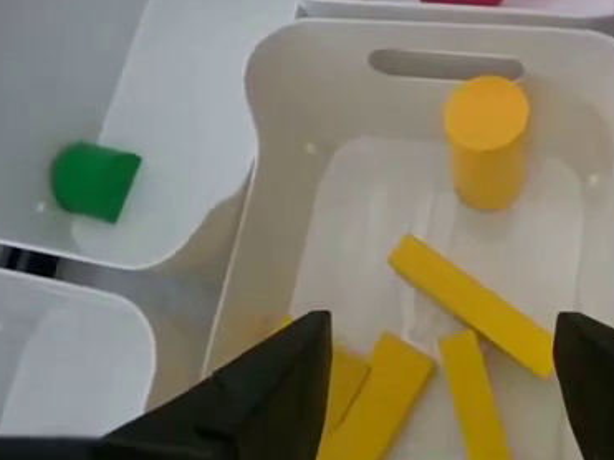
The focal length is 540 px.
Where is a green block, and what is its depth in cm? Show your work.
Pixel: (93, 169)
Opposite edges: (52, 170), (129, 190)
Size in pixels = √((129 − 52)² + (190 − 170)²) = 80 px
Actual size ≈ 3.9 cm
Depth = focal length × actual size ÷ size in pixels = 540 × 3.9 ÷ 80 = 26.3 cm
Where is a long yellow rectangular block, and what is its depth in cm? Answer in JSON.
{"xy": [434, 275], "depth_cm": 21.7}
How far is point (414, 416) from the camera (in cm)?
22.5
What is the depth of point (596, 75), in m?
0.18
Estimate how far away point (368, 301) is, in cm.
24.1
